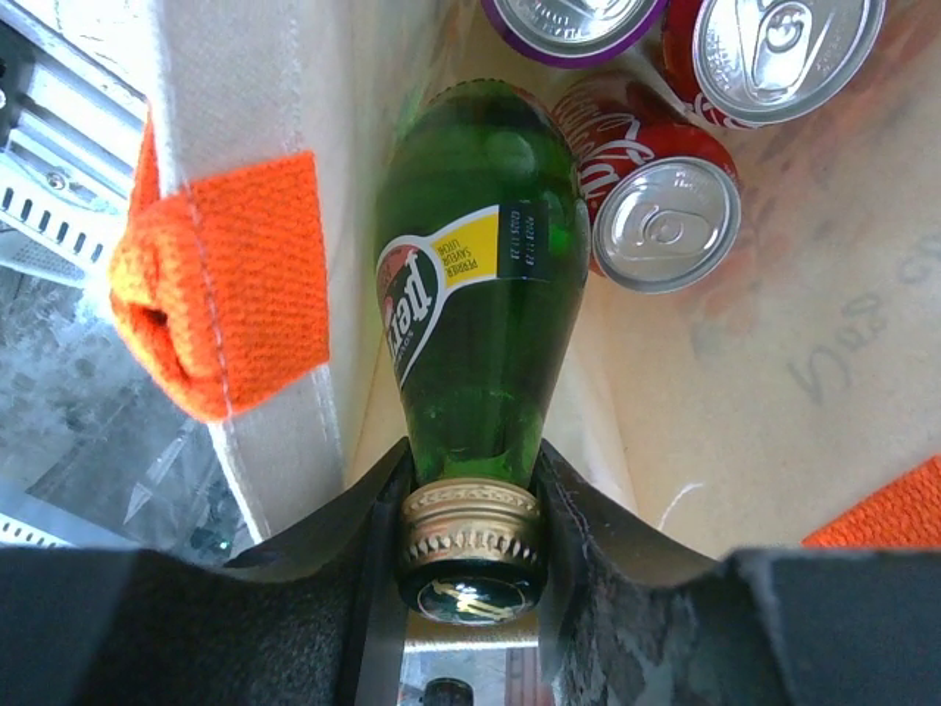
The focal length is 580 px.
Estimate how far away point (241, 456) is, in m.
0.096
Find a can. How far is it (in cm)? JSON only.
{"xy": [746, 62], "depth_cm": 17.9}
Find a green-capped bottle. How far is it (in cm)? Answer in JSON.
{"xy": [481, 239], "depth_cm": 12.7}
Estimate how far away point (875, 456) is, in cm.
14.7
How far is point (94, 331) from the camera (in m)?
0.410
